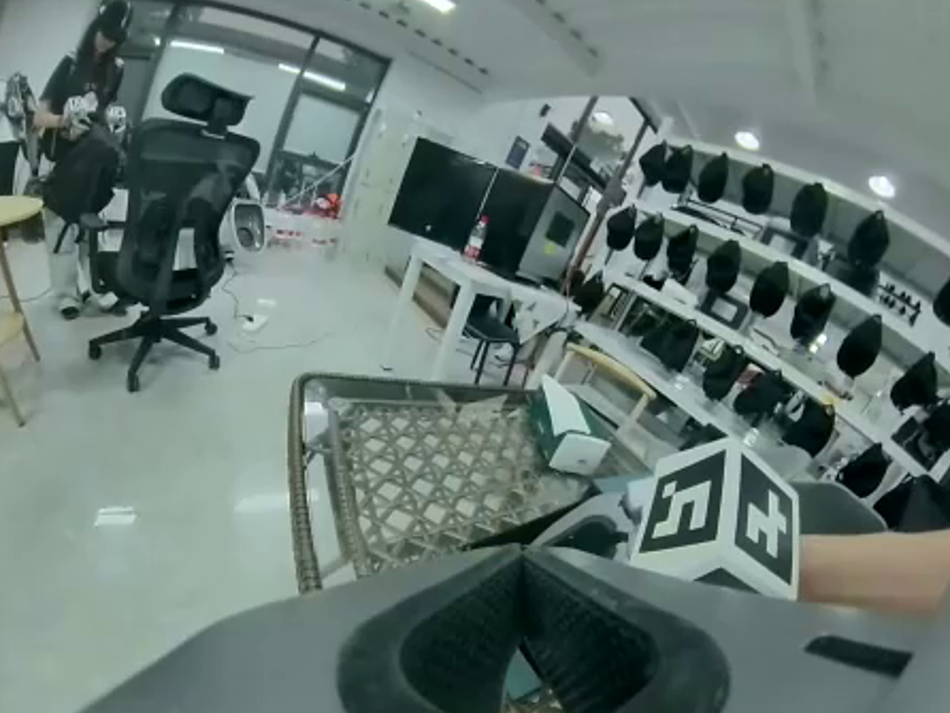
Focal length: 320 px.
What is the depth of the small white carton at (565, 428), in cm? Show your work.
Real size ≈ 9.7 cm
Edge pixels: (544, 452), (584, 408)
Apparent size = √((584 - 544)² + (452 - 408)²) = 59 px
Distance from the camera = focal length · real size / apparent size = 320 · 9.7 / 59 = 52.6 cm
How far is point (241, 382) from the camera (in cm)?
120.7
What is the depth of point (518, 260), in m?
1.364
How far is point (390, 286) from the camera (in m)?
3.171
